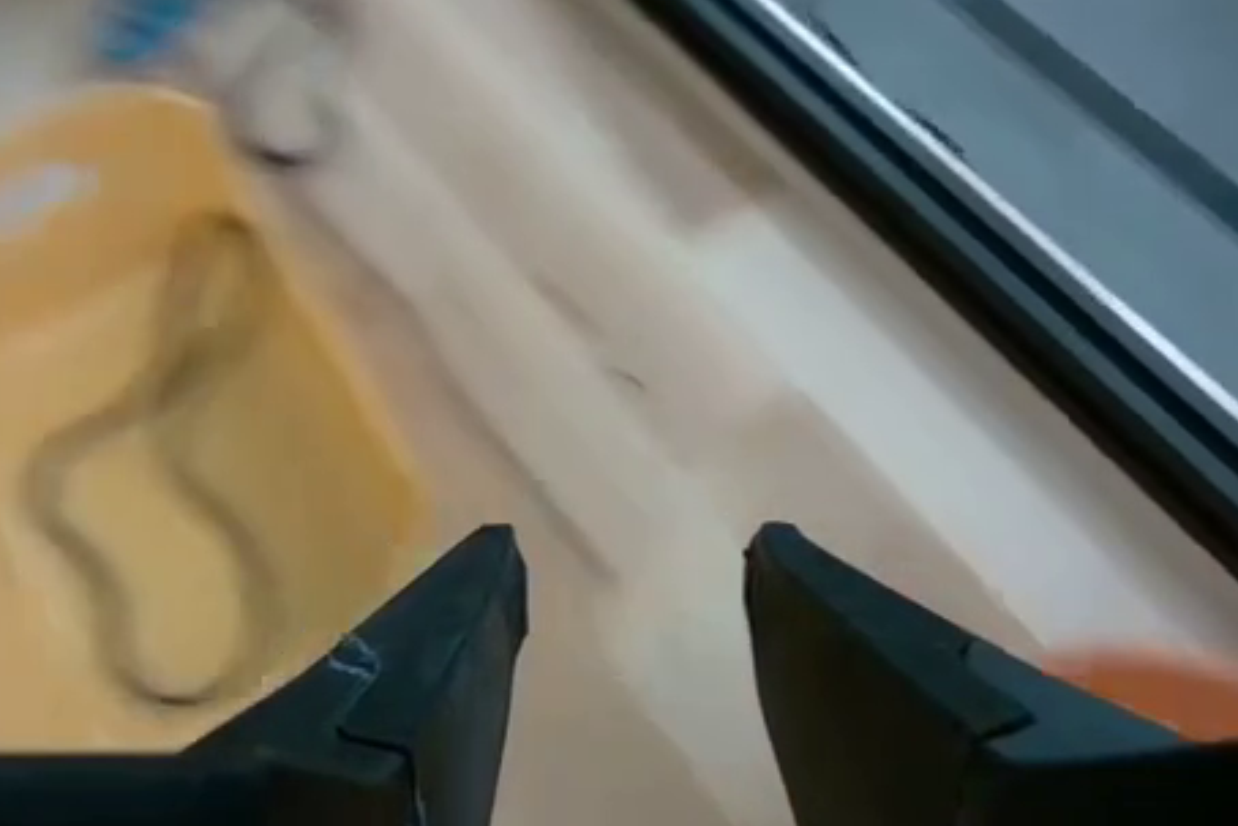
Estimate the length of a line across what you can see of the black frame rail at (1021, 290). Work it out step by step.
Actual span ~ 2.6 cm
Edges: (984, 333), (1051, 258)
Span in pixels = sqrt((1051 - 984)**2 + (333 - 258)**2) = 101 px
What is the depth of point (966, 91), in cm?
138.7
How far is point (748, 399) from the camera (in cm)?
24.2
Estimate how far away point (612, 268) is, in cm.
26.1
